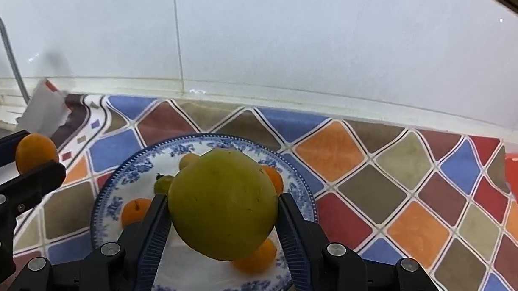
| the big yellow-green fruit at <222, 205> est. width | 0.044 m |
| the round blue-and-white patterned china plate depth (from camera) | 0.182 m |
